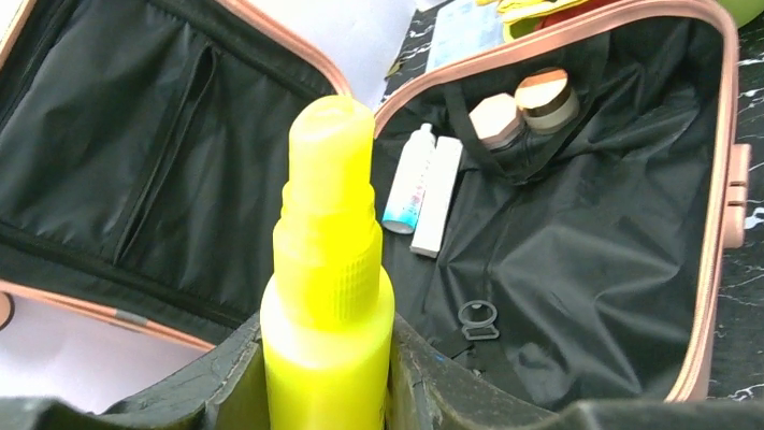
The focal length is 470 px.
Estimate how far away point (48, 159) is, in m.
0.447
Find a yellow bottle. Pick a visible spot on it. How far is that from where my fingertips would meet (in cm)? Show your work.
Where the fingertips would meet: pixel (328, 318), depth ≈ 14.9 cm
Yellow bottle: pixel (329, 296), depth ≈ 9.5 cm
Ahead = object depth - fingertip depth = 9.5 - 14.9 = -5.4 cm
Right of the fingertips ≈ 0.1 cm
Down from the fingertips ≈ -1.1 cm
Straight-line distance = √(ahead² + right² + down²) = √((-5.4)² + 0.1² + (-1.1)²) = 5.5 cm
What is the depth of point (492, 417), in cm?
6.6
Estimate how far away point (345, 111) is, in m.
0.081
